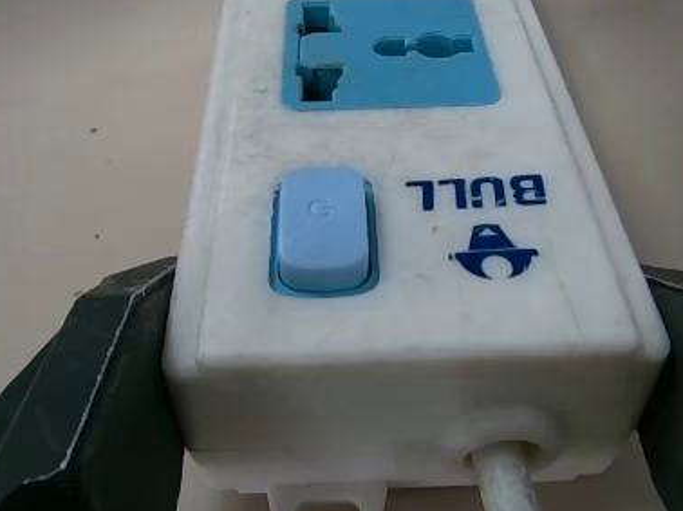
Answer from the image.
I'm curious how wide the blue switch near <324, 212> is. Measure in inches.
The true width of the blue switch near <324, 212> is 0.4 inches.
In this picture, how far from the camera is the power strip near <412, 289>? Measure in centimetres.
From the lens, the power strip near <412, 289> is about 8.1 centimetres away.
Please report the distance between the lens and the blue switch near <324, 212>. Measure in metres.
The estimated depth of the blue switch near <324, 212> from the camera is 0.085 metres.
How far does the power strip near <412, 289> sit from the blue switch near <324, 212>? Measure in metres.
The real-world distance between the blue switch near <324, 212> and the power strip near <412, 289> is approximately 0.014 metres.
